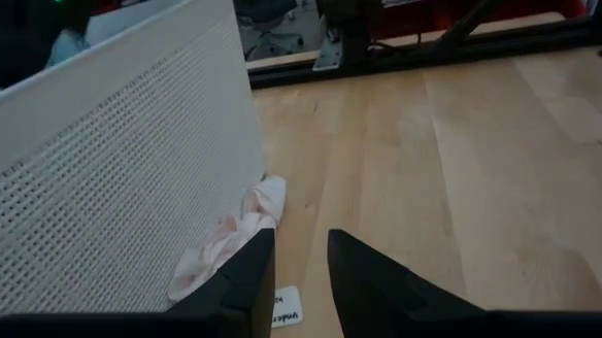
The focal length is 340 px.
Which vertical adjustment, up or down in the camera picture, aims the jaws straight at the white tag near (287,313)? Tell me briefly.
Shift down.
Determine if the end effector, advanced 20 cm along its pointing direction, would still be short of the white tag near (287,313). Reply YES or NO.
NO
Lateral offset direction of the pale pink garment near (204,258) relative to the TCP: left or right? Tell me briefly.
It's left for the pale pink garment near (204,258).
Advance the TCP 6.9 cm along its approach direction: would it remain short of the pale pink garment near (204,258)? Reply YES or NO.
YES
